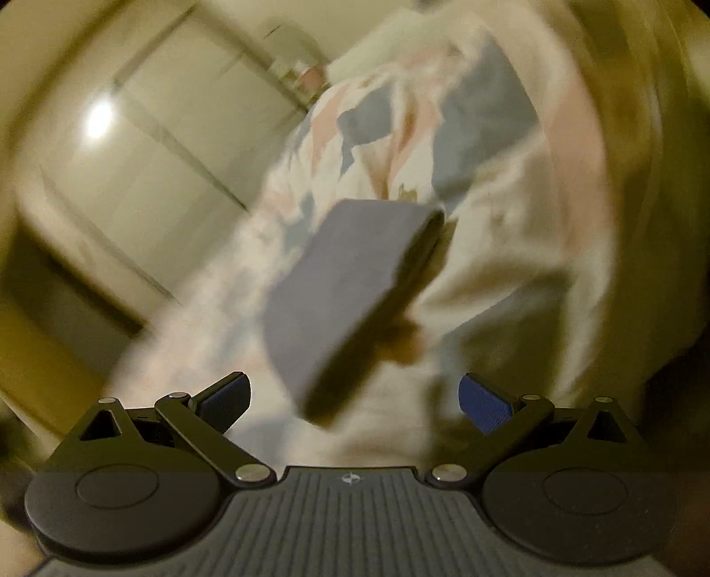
> In terms of distance to the camera, which is greater: the spot at (x=636, y=319) or the quilt at pixel (x=488, y=133)? Answer in a sentence.
In terms of distance to the camera, between the spot at (x=636, y=319) and the quilt at pixel (x=488, y=133) the larger belongs to the quilt at pixel (x=488, y=133).
> Depth estimate for the spot at (x=405, y=187), please. Answer in a sentence.
In camera coordinates, the spot at (x=405, y=187) has a depth of 35cm.
> Need depth of the garment at pixel (x=351, y=289) from the camera. Answer in a sentence.
Relative to the camera, the garment at pixel (x=351, y=289) sits at a depth of 29cm.
> Can you tell how far the spot at (x=246, y=71) is from the camera? Answer in a sentence.
The range from the camera to the spot at (x=246, y=71) is 191cm.
> In this picture, how far from the camera is the spot at (x=111, y=264)? Tell me briefly.
The spot at (x=111, y=264) sits 203cm from the camera.
